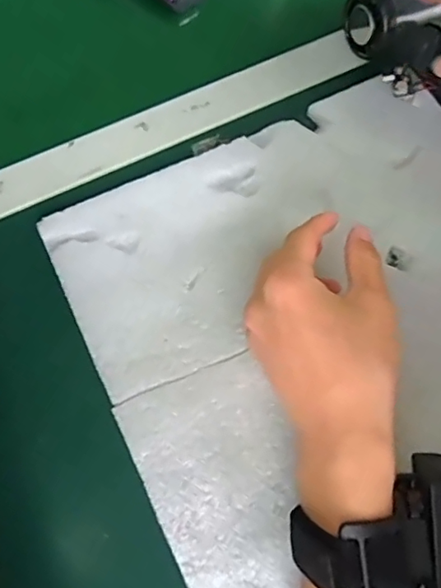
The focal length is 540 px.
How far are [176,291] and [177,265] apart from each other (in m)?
0.019

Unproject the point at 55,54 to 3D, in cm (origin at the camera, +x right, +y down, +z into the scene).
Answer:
(-18.6, -27.0, 57.3)

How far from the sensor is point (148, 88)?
23.71 inches

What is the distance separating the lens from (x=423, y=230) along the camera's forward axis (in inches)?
15.03

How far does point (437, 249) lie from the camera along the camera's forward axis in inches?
14.87

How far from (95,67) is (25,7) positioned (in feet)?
0.306

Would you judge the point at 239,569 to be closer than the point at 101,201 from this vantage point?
Yes

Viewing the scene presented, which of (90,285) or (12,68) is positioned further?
(12,68)

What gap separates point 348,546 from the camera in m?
0.249

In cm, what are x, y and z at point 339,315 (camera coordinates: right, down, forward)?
(5.8, 1.0, 27.7)

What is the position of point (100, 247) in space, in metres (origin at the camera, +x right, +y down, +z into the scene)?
(-0.082, -0.032, 0.357)

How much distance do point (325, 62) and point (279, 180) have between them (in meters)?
0.131

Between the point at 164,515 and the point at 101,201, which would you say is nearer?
the point at 164,515

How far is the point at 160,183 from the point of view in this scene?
14.88 inches

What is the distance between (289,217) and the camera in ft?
1.235

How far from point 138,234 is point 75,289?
58 millimetres

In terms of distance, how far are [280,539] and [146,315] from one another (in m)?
0.148

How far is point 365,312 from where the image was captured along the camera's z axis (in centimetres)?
28.2

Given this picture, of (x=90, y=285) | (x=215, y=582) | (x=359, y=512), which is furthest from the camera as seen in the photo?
(x=90, y=285)

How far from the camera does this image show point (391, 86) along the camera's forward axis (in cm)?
41.5

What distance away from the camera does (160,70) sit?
0.588 meters

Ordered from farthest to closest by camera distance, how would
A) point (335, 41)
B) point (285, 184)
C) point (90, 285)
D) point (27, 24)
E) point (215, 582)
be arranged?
point (27, 24) > point (335, 41) > point (285, 184) > point (90, 285) > point (215, 582)

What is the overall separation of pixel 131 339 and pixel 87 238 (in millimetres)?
79
